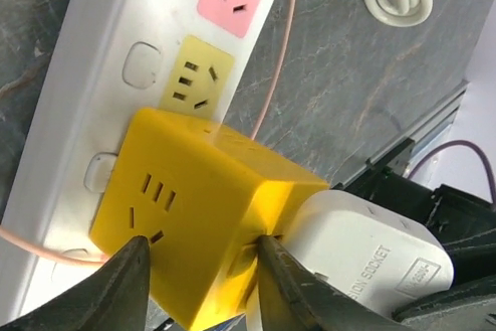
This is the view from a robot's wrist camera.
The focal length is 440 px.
After a vertical flip (top swapped with bottom), which half of the image would the white socket strip @ column 131, row 18 be in, left or right? -> left
Which of the yellow plug @ column 205, row 191 or the white socket strip @ column 131, row 18 has the larger y coordinate if y increases upward in the image? -> the white socket strip
Would swinging the camera left bring the white socket strip @ column 131, row 18 closer to the middle of the image? -> yes
